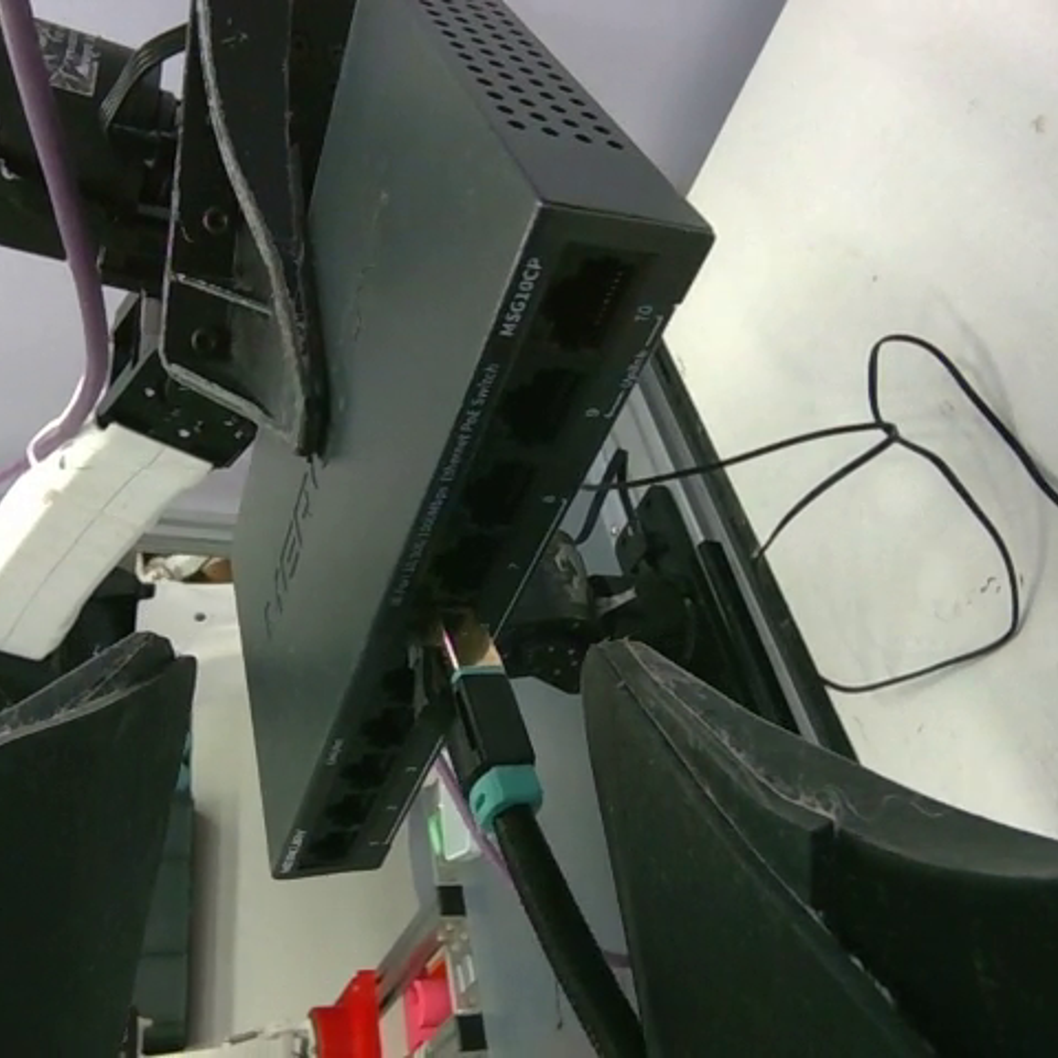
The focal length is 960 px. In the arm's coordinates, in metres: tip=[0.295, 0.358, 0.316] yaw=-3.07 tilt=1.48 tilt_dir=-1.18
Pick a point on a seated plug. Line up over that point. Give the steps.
Seated plug: pixel (494, 737)
Spot straight below the gripper: (440, 648)
Error right in the image ≈ 0.011 m
Error up in the image ≈ -0.015 m
Image right, in the arm's axes = (cos(yaw), sin(yaw)) = (cos(-3.07), sin(-3.07)) = (-0.997, -0.072)
Image up, in the arm's axes = (-sin(yaw), cos(yaw)) = (0.072, -0.997)
Move = error right × image right + error up × image up = 0.011 × (-0.997, -0.072) + (-0.015) × (0.072, -0.997) = (-0.012, 0.014) m
Goal = tip + move = (0.295, 0.358) + (-0.012, 0.014) = (0.283, 0.372) m
Distance to move = √((-0.012)² + 0.014²) = 0.018 m
Lined up before moving (within 0.02 m)? 0.018 < 0.02, so yes
